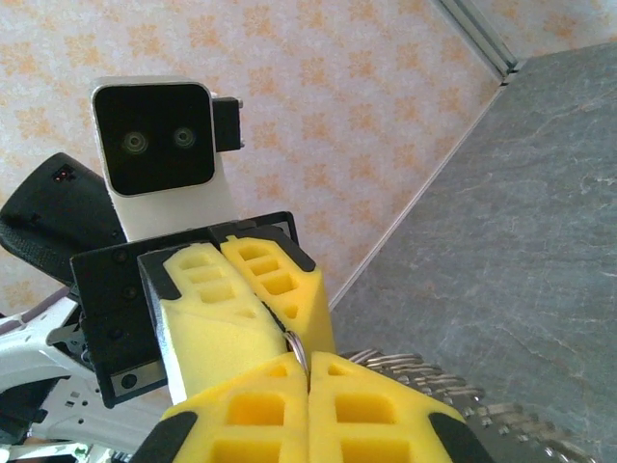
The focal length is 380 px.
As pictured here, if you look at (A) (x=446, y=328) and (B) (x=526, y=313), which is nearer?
(B) (x=526, y=313)

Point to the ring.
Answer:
(297,344)

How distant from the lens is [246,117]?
2.206 feet

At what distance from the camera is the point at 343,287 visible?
2.387 feet

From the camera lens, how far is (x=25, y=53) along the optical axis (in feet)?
1.870

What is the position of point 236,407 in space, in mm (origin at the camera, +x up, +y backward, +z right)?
(-33, -70, -14)

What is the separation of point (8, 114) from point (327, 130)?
0.522 meters

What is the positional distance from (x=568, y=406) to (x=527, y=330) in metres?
0.081

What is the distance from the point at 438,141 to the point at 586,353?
0.521 m

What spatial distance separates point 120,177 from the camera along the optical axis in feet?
0.474

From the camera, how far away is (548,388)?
1.109 ft

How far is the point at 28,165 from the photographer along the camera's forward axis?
61.5 cm

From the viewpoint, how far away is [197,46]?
24.43 inches

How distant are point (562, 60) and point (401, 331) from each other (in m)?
0.493

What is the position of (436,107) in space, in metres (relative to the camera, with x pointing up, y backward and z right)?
(0.239, -0.742, 0.245)

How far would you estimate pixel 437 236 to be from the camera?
23.23 inches

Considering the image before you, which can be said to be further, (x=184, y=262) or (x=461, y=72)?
(x=461, y=72)

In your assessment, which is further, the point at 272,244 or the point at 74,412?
the point at 74,412
